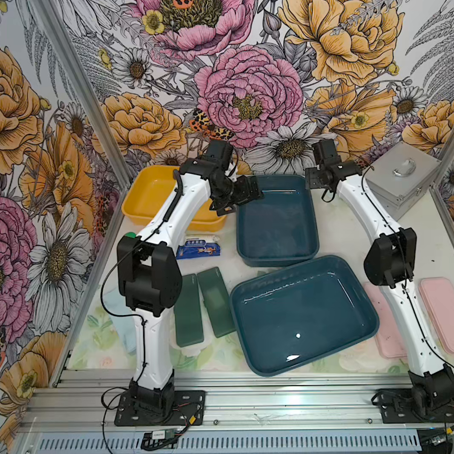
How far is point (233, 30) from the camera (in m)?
0.874
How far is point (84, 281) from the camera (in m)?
1.001
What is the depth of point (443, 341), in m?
0.836
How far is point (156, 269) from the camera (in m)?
0.528
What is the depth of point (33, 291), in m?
0.779
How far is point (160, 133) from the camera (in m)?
1.119
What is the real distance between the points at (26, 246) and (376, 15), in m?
1.038
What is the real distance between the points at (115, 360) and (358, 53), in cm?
105.9
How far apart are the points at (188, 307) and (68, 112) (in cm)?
65.2
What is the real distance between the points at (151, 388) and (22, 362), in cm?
34.5
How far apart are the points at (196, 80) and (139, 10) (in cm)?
22.1
